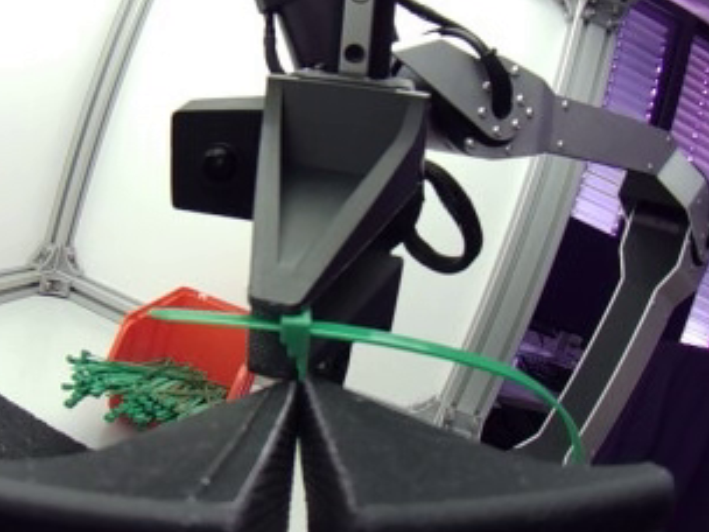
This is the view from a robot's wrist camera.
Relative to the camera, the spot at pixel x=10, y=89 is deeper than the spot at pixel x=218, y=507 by 54.7 cm.
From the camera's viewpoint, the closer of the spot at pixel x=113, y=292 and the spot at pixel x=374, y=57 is the spot at pixel x=374, y=57.
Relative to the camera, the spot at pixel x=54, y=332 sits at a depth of 67.4 cm.
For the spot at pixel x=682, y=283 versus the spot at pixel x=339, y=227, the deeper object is the spot at pixel x=682, y=283.
